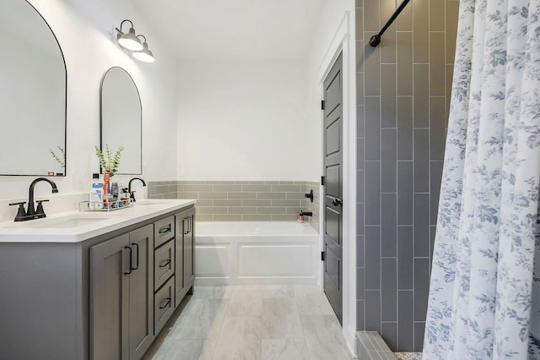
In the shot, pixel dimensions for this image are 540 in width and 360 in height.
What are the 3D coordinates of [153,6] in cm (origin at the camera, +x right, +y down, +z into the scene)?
(-113, -169, 242)

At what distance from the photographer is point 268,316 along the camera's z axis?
6.97 feet

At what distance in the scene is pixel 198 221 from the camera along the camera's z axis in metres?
3.46

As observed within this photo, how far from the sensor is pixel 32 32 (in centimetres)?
137

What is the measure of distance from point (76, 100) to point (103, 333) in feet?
4.84

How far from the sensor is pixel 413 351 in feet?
5.27

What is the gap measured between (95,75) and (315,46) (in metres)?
2.21

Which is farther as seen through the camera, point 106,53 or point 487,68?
point 106,53

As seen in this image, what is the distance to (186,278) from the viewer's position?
224cm

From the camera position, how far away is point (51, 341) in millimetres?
995

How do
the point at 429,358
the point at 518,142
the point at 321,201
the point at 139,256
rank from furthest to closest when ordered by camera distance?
the point at 321,201, the point at 139,256, the point at 429,358, the point at 518,142

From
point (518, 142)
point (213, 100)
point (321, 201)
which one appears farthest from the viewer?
point (213, 100)

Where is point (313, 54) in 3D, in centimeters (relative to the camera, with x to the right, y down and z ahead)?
(53, -152, 300)

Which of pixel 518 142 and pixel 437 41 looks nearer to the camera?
pixel 518 142

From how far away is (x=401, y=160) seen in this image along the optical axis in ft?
5.29

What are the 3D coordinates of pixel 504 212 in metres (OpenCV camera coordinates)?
(0.57, 0.08, 0.60)

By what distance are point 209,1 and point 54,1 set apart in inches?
50.0

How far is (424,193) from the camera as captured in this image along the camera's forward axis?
5.29 ft

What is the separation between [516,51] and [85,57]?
2316 millimetres

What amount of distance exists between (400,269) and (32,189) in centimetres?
220

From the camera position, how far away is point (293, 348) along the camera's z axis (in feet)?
5.67

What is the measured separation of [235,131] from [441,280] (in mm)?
3036

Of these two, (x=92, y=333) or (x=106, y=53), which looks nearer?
(x=92, y=333)
